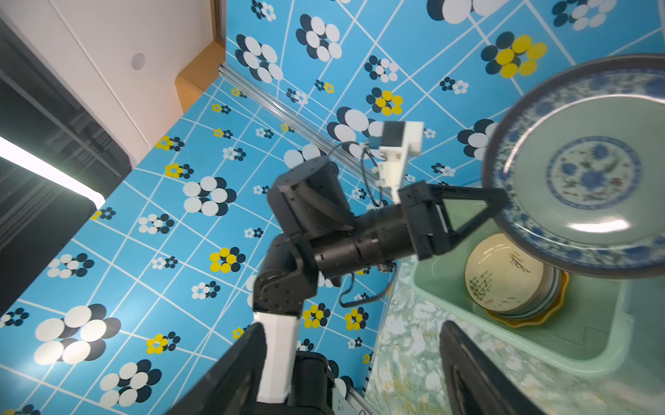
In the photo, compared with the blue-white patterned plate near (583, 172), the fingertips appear lower.
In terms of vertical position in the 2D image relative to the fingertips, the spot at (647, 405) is further down.
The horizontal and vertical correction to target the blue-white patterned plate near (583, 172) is 242 millimeters to the right and 8 millimeters up.
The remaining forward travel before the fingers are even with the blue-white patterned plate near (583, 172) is 166 millimeters.
